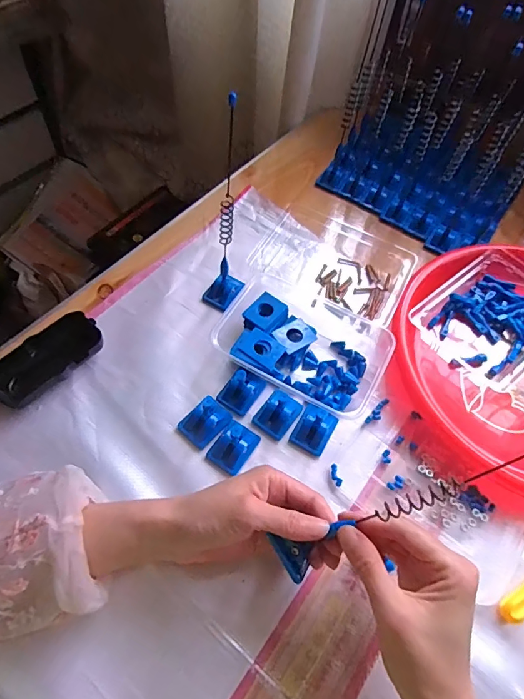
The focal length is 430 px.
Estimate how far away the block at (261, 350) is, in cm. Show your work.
Endpoints: (239, 337), (278, 360)
True size ≈ 4.7 cm
Size in pixels = sqrt((278 - 239)^2 + (360 - 337)^2) = 45 px
Depth = focal length * true size / size in pixels = 430 * 4.7 / 45 = 44.9 cm
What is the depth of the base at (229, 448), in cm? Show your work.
Endpoints: (246, 427), (218, 468)
True size ≈ 4.6 cm
Size in pixels = sqrt((246 - 218)^2 + (468 - 427)^2) = 50 px
Depth = focal length * true size / size in pixels = 430 * 4.6 / 50 = 39.6 cm
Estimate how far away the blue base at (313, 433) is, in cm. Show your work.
Endpoints: (325, 409), (303, 450)
True size ≈ 4.4 cm
Size in pixels = sqrt((325 - 303)^2 + (450 - 409)^2) = 47 px
Depth = focal length * true size / size in pixels = 430 * 4.4 / 47 = 40.3 cm
